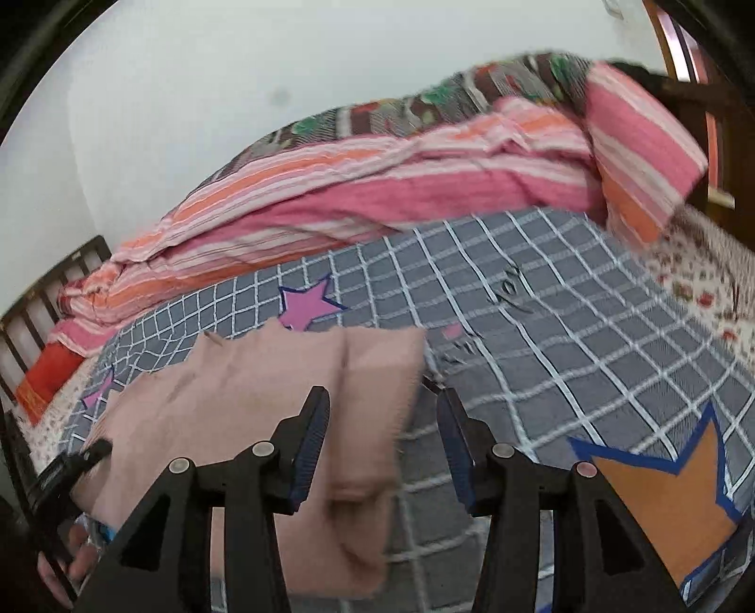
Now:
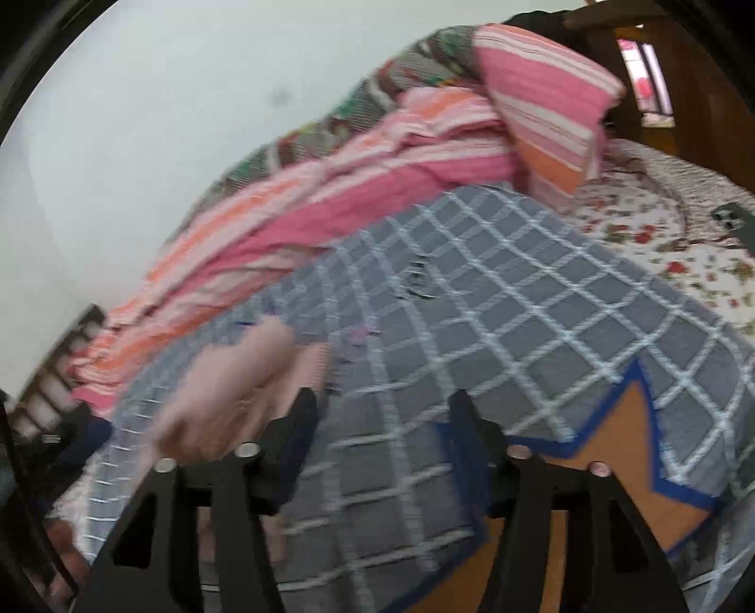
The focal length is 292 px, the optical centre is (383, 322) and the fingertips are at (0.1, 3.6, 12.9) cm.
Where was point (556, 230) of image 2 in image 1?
[637, 275]
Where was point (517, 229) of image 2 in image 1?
[603, 264]
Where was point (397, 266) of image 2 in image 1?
[483, 268]
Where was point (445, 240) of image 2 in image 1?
[538, 255]
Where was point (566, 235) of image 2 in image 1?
[645, 282]
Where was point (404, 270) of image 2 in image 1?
[496, 275]
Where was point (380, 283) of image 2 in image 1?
[468, 282]
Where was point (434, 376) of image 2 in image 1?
[558, 391]
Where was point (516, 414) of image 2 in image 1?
[638, 434]
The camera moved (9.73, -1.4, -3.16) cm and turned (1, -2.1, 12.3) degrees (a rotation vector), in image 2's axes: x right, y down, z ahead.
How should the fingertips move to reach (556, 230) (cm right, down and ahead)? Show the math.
In image 1: (637, 275)
Lens distortion: too large to triangulate
Depth ≈ 25.4 cm
Right of the camera ≈ 18.0 cm
Down from the camera ≈ -9.5 cm
Offset = (right, down, depth) - fingertips = (18.0, -9.5, 25.4) - (0.1, 3.6, 12.9) = (17.9, -13.1, 12.5) cm
Between the fingers? no
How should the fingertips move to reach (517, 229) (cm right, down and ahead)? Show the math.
In image 1: (603, 264)
Lens distortion: too large to triangulate
Depth ≈ 28.5 cm
Right of the camera ≈ 14.8 cm
Down from the camera ≈ -10.2 cm
Offset = (right, down, depth) - fingertips = (14.8, -10.2, 28.5) - (0.1, 3.6, 12.9) = (14.7, -13.8, 15.6) cm
Between the fingers? no
